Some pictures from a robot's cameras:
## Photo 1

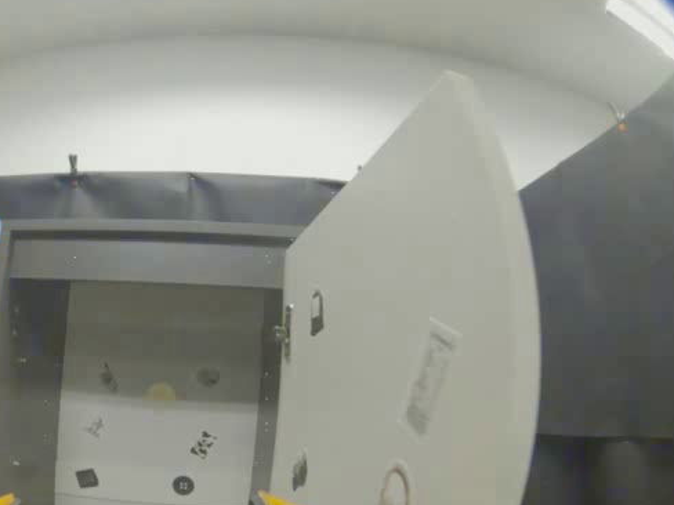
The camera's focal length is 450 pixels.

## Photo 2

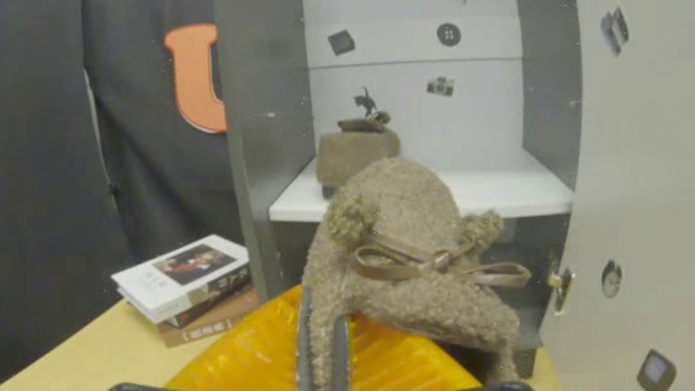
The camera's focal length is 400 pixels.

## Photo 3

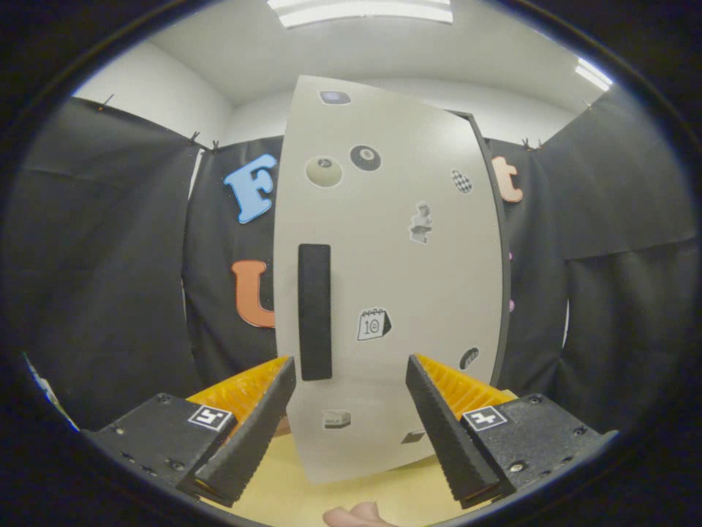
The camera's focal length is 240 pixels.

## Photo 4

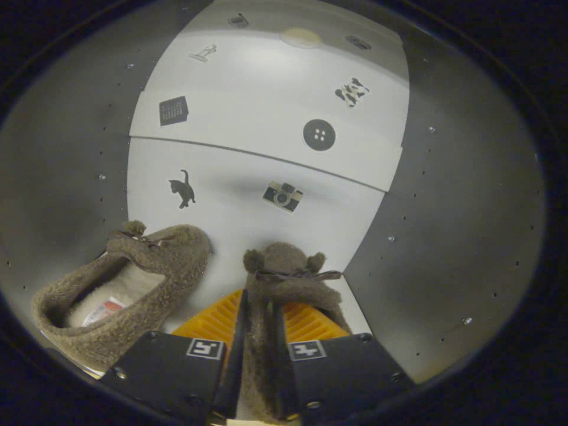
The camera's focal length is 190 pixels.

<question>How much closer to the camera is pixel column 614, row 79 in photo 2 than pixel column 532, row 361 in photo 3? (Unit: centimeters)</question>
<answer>45.3</answer>
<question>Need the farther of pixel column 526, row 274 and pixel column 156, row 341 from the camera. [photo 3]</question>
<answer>pixel column 526, row 274</answer>
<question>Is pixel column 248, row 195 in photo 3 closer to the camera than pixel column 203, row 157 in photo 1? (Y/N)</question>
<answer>Y</answer>
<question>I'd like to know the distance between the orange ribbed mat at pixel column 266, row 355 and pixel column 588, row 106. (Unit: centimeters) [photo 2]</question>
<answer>38.0</answer>
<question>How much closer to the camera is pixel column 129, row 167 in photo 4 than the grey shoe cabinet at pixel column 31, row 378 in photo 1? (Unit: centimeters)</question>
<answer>29.0</answer>
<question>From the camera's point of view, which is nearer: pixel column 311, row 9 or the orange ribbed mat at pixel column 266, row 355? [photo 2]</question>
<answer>orange ribbed mat at pixel column 266, row 355</answer>
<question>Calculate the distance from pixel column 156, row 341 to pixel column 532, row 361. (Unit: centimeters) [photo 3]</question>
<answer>161.6</answer>
